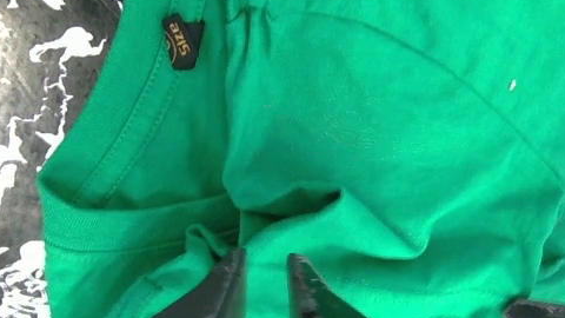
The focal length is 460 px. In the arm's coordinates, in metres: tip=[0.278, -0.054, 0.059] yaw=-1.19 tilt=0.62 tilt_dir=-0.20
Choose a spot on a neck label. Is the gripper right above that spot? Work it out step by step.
Neck label: pixel (179, 34)
Spot straight below the gripper: (237, 225)
Gap right in the picture ≈ -0.017 m
Gap up in the picture ≈ 0.069 m
Picture right, in the arm's axes = (cos(yaw), sin(yaw)) = (cos(-1.19), sin(-1.19)) = (0.372, -0.928)
Picture up, in the arm's axes = (-sin(yaw), cos(yaw)) = (0.928, 0.372)
Move = gap right × picture right + gap up × picture up = -0.017 × (0.372, -0.928) + 0.069 × (0.928, 0.372) = (0.058, 0.041) m
New position = tip + move = (0.278, -0.054) + (0.058, 0.041) = (0.336, -0.013) m
Length of the move = √(0.058² + 0.041²) = 0.071 m
Lined up (within 0.02 m)? 0.071 ≥ 0.02, so no
